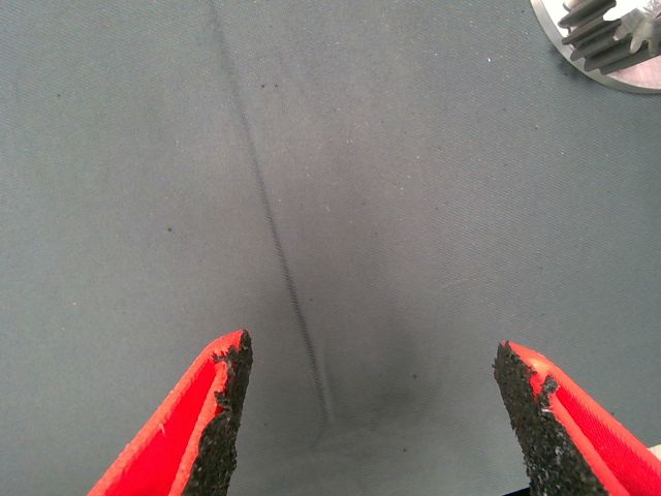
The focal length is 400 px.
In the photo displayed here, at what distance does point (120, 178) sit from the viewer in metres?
0.165

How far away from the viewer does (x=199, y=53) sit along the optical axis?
16.2cm

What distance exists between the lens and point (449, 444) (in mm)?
197

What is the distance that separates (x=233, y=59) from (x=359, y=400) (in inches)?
6.31

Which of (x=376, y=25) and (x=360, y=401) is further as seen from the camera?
(x=360, y=401)

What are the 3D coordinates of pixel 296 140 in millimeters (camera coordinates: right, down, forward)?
(-17, -48, 171)

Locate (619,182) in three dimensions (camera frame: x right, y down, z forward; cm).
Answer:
(13.5, -3.3, 19.0)

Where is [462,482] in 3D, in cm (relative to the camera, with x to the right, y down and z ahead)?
(6.3, 11.6, 20.0)

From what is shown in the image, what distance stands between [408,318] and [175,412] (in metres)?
0.133

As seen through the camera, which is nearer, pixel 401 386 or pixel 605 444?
pixel 605 444

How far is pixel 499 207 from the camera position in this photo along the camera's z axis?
185mm

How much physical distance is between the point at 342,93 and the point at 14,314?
6.58 inches

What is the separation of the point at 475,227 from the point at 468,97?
0.058 metres

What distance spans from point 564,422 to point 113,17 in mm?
198

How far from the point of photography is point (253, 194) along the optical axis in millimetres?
172

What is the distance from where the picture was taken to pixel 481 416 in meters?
0.198

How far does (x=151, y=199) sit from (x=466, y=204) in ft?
0.452

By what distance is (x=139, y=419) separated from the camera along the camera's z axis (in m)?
0.178

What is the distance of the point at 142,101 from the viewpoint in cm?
16.2

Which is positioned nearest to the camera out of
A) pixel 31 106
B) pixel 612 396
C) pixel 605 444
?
pixel 605 444

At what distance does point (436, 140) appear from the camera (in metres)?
0.177

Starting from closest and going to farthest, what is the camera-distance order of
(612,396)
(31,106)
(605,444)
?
(605,444), (31,106), (612,396)
